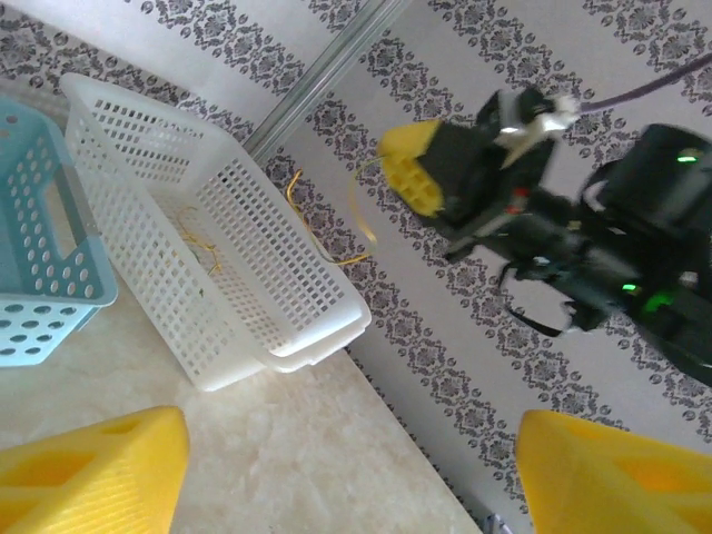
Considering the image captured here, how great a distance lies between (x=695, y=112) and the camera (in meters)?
0.561

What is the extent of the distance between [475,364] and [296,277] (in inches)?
12.45

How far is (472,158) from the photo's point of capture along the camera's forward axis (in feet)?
0.930

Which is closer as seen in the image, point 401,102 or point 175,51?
point 175,51

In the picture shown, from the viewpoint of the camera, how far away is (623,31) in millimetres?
587

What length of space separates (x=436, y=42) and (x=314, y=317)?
1.545ft

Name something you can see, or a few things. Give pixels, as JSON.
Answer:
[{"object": "thin yellow-orange cable", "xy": [365, 231]}]

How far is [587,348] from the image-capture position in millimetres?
621

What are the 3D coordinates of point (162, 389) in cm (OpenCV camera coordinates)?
(-16.0, 10.3, 37.6)

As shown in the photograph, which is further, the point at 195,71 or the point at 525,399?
the point at 525,399

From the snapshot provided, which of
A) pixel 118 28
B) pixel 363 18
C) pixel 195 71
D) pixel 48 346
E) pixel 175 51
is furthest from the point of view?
pixel 363 18

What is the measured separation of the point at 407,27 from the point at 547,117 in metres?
0.479

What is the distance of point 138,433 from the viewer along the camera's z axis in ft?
0.255

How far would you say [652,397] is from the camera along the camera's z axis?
0.593 metres

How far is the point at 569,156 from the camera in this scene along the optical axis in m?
0.620

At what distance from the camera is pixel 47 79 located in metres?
0.476

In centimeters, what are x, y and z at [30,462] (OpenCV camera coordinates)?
(-5.2, 3.1, 7.0)

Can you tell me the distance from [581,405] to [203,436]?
0.529 metres
